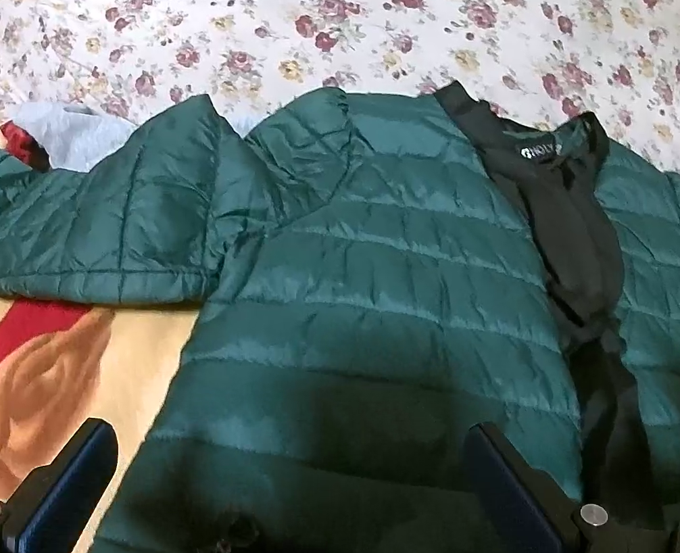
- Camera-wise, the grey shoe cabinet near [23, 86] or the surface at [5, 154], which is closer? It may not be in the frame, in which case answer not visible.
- not visible
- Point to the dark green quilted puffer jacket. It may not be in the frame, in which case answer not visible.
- [363, 291]
